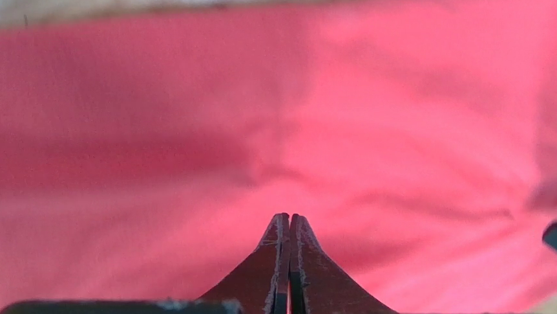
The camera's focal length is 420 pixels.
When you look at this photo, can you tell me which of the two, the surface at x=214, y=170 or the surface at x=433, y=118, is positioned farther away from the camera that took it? The surface at x=433, y=118
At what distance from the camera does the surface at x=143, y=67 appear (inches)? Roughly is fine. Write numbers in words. Five inches
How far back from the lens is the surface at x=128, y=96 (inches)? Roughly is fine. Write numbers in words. Five inches
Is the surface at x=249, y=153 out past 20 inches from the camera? No
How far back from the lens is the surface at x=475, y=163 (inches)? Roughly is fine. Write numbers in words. Nine inches
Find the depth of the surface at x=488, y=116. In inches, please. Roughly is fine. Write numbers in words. Nine inches
